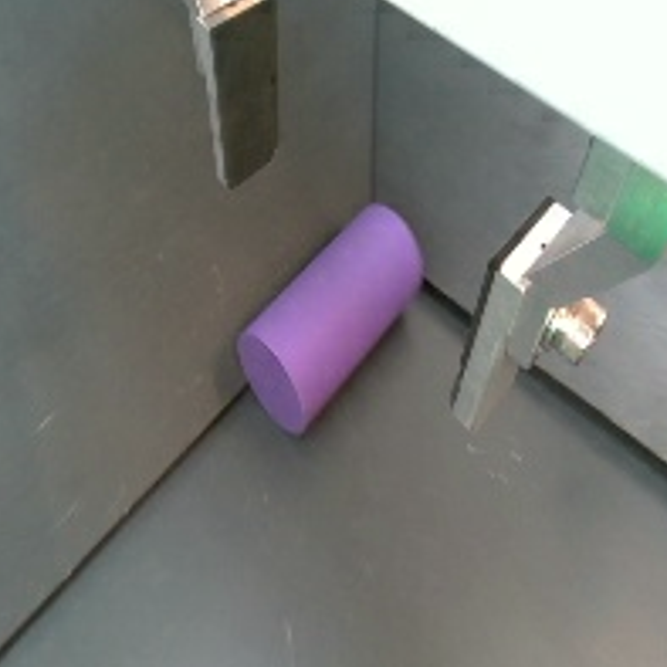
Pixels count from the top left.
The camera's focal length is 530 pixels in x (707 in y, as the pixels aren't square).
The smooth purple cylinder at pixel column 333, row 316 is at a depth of 27.4 centimetres.
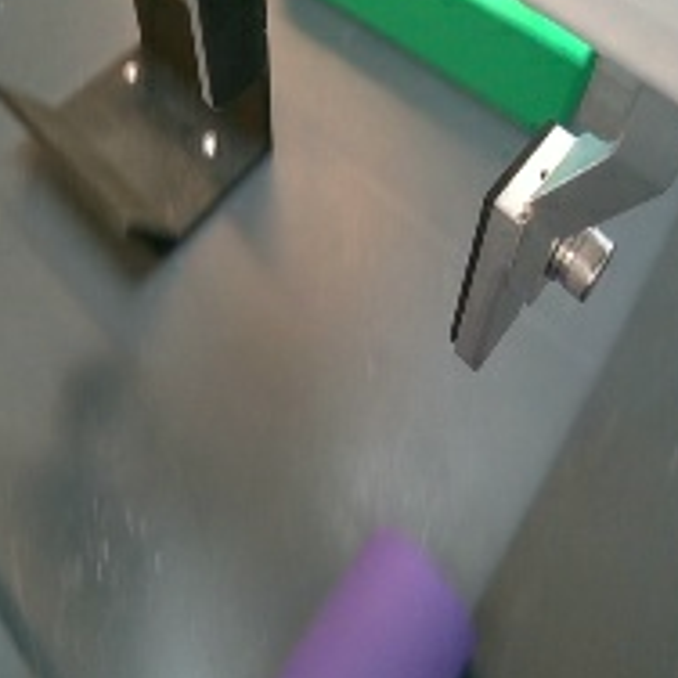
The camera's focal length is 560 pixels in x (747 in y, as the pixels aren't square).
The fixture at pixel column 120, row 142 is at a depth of 33.5 centimetres.
